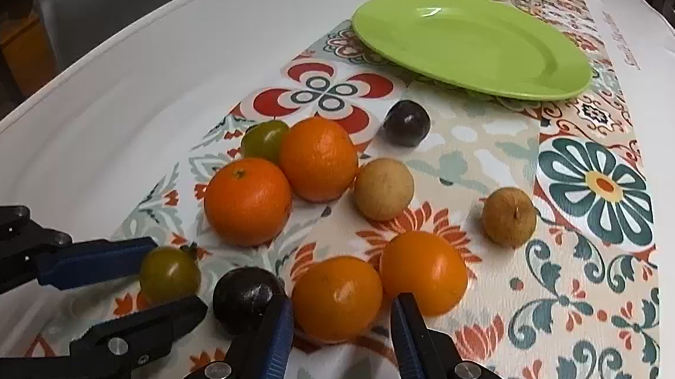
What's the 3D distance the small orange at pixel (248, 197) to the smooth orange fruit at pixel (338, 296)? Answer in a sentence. It's about 57 millimetres.
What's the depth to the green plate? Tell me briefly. Roughly 290 millimetres.
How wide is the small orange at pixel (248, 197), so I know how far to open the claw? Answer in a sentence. It's about 39 millimetres across.
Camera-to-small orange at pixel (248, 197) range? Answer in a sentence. It's 145 millimetres away.
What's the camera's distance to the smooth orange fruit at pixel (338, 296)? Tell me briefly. 120 millimetres from the camera.
